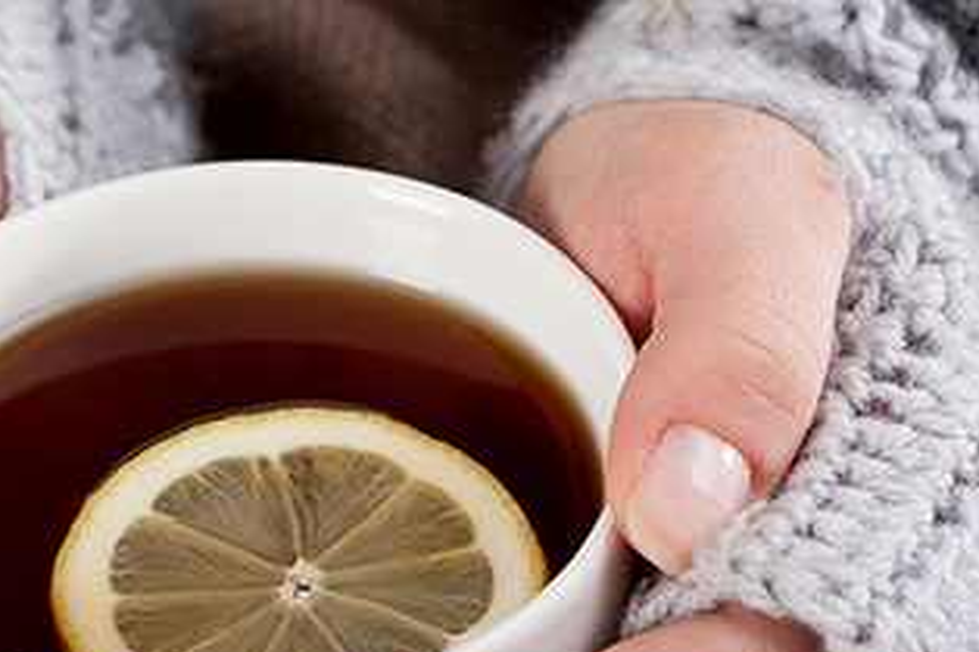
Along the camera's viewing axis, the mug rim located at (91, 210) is 29.7 centimeters out.
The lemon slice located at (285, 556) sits 27.8 centimeters from the camera.
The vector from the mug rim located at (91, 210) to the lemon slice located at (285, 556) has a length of 5.4 centimeters.
